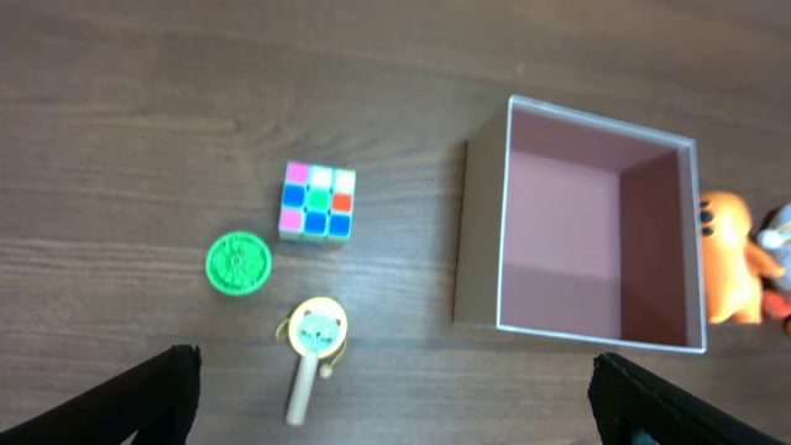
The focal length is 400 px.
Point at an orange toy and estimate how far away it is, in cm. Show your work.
Location: (737, 261)
Opposite edges: (738, 197), (747, 321)
Apparent span = √((747 - 738)² + (321 - 197)²) = 124 px
Physical span ≈ 12.8 cm
Depth = focal length × physical span / apparent span = 400 × 12.8 / 124 = 41.3 cm
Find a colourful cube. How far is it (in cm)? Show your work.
Location: (317, 204)
Opposite edges: (313, 240), (322, 166)
Apparent span = √((322 - 313)² + (240 - 166)²) = 75 px
Physical span ≈ 6.0 cm
Depth = focal length × physical span / apparent span = 400 × 6.0 / 75 = 32.0 cm
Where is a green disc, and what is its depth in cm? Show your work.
Location: (240, 257)
Opposite edges: (205, 263), (271, 263)
Apparent span = 271 - 205 = 66 px
Physical span ≈ 5.1 cm
Depth = focal length × physical span / apparent span = 400 × 5.1 / 66 = 30.9 cm
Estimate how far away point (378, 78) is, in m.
0.41
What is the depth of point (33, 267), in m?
0.31
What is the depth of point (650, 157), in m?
0.40
